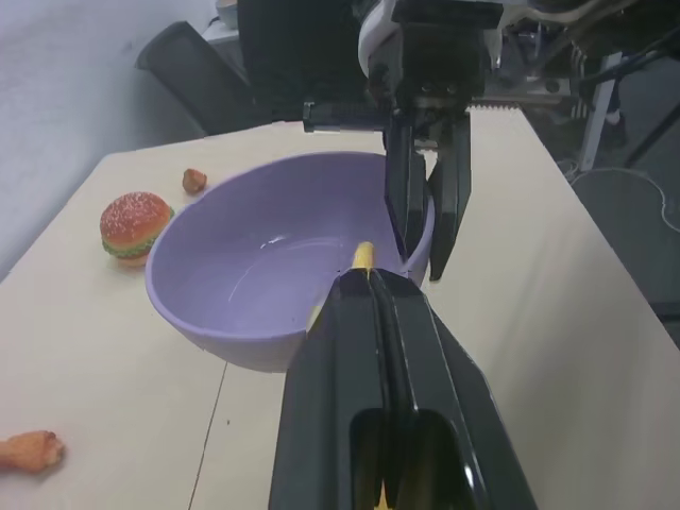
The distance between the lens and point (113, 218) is 18 in.
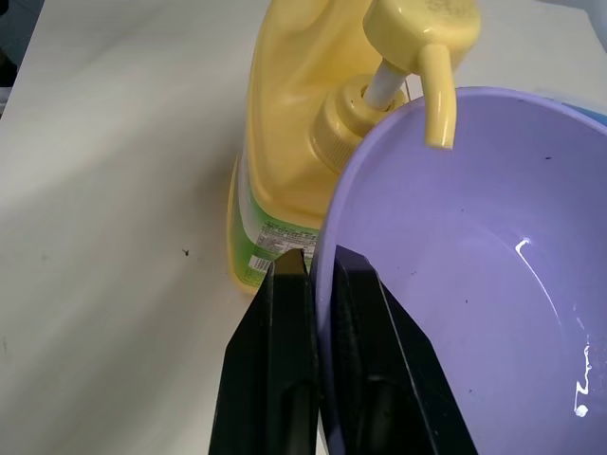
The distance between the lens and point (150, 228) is 10 in.
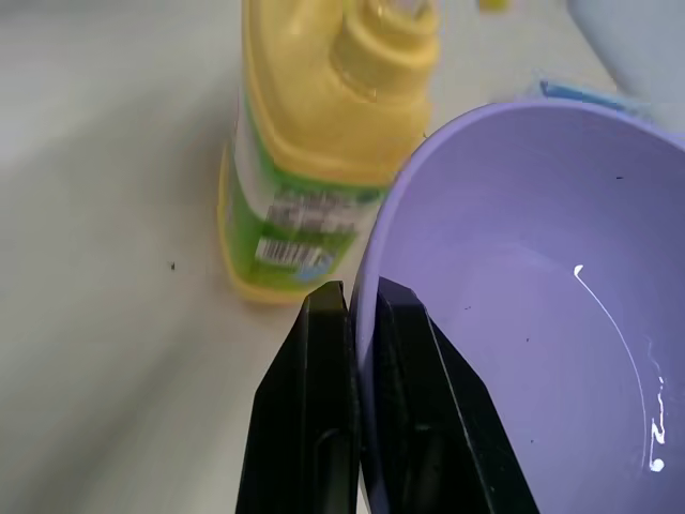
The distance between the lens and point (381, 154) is 5 in.
